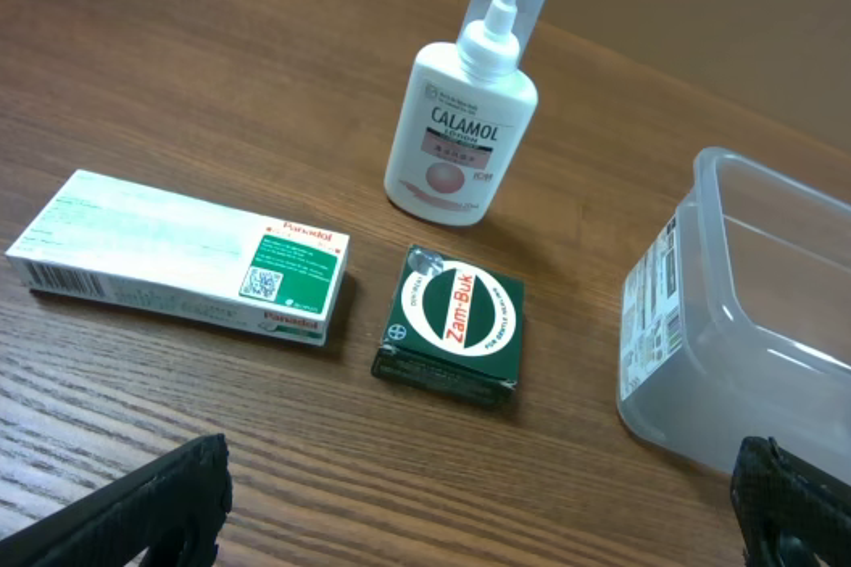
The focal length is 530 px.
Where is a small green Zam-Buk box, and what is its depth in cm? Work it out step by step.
Pixel: (453, 335)
Edges: (391, 309), (519, 348)
Size in the image = sqrt((519 - 391)^2 + (348 - 309)^2) = 134 px
Physical size: about 6.0 cm
Distance = focal length * physical size / size in the image = 530 * 6.0 / 134 = 23.7 cm
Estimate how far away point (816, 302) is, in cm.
31.6
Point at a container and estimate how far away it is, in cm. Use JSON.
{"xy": [814, 300], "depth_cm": 31.6}
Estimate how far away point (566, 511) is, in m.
0.226
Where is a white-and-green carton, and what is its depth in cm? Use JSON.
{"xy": [131, 245], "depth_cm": 20.8}
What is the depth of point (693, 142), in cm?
48.8
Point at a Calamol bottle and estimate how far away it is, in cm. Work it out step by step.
Pixel: (471, 97)
Edges: (409, 88), (529, 118)
Size in the image = sqrt((529 - 409)^2 + (118 - 88)^2) = 124 px
Physical size: about 6.0 cm
Distance = focal length * physical size / size in the image = 530 * 6.0 / 124 = 25.6 cm
